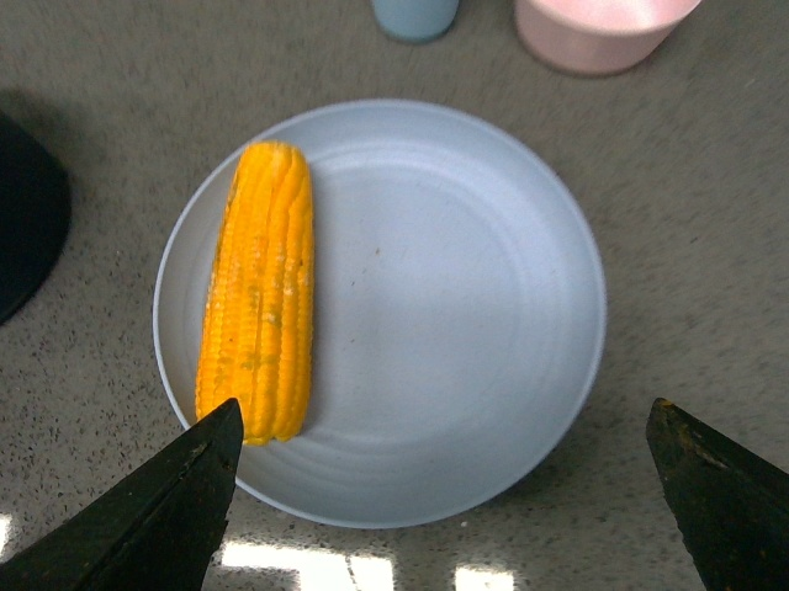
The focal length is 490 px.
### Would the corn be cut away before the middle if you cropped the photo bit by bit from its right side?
no

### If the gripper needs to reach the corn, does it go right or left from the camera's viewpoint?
left

